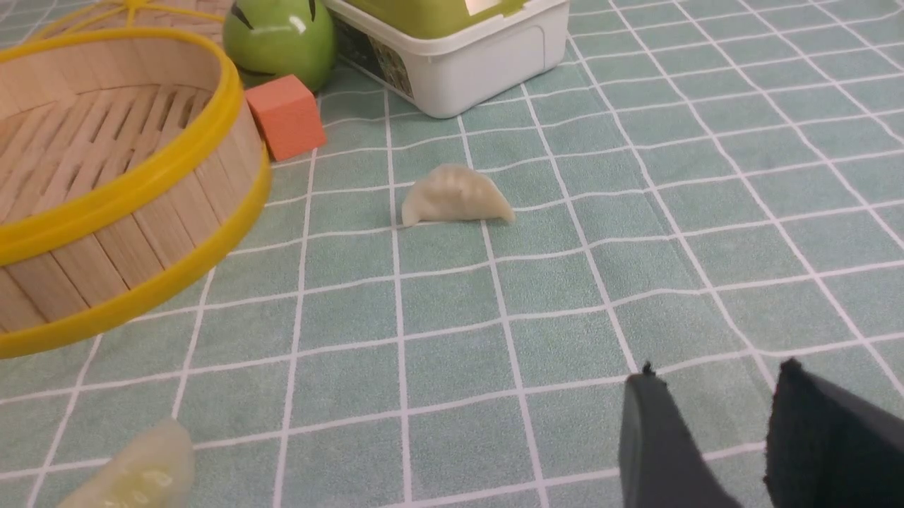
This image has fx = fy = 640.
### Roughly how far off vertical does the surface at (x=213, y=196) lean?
Around 2°.

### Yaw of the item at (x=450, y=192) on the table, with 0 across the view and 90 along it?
Around 6°.

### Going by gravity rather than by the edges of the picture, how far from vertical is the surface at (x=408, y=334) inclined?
Around 90°.

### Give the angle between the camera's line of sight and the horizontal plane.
Around 42°.

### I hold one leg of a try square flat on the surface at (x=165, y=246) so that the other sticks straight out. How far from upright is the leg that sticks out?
Around 90°.

